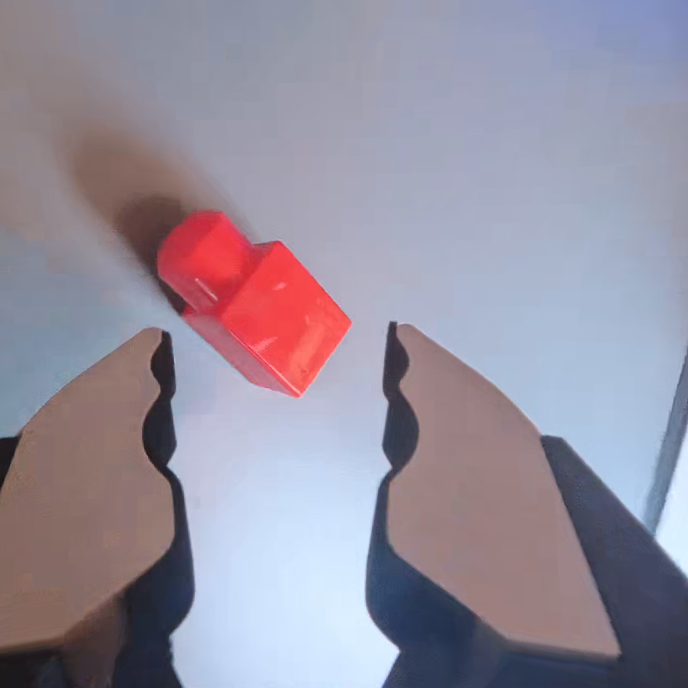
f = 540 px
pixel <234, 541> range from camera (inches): 7.6
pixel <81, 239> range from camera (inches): 6.0
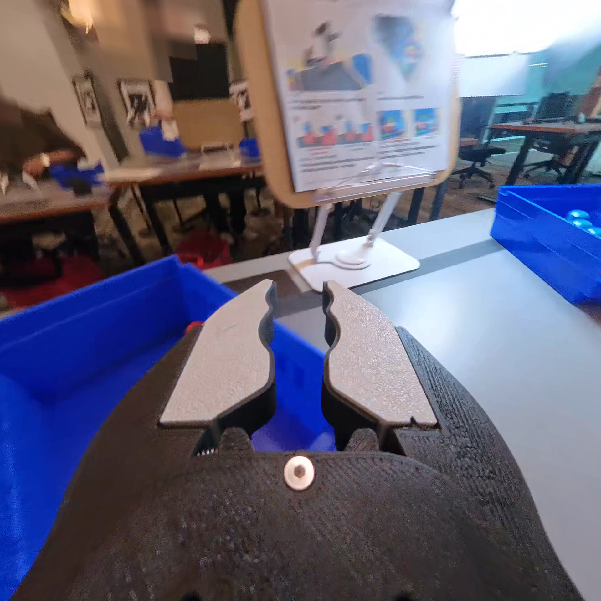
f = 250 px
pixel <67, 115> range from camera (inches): 118.7
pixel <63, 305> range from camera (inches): 10.6
